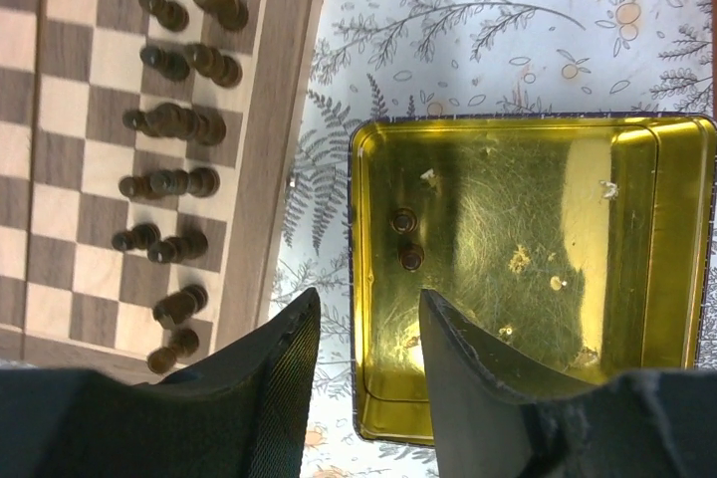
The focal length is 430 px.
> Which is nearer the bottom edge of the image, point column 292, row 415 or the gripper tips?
point column 292, row 415
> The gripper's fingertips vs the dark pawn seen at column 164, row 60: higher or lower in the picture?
lower
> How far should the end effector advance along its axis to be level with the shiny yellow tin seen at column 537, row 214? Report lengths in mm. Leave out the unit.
93
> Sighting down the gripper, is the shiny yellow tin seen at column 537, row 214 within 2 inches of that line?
no
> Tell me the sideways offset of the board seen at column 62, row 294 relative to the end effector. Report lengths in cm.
left: 18.9
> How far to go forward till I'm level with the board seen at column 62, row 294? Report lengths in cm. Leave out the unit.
6.1
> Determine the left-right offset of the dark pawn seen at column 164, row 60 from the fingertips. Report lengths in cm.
left: 10.5
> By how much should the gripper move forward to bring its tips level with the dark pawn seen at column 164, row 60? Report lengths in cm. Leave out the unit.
13.0
